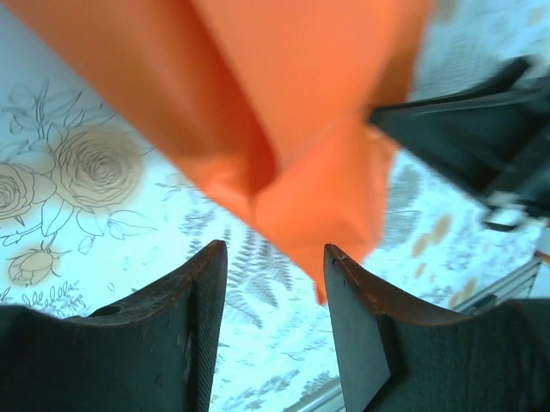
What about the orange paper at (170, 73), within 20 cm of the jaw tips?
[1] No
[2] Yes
2

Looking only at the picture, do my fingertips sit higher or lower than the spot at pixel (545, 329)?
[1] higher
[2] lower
1

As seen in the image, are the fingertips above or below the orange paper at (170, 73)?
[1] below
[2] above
1

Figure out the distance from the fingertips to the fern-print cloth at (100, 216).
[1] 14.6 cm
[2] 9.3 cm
2

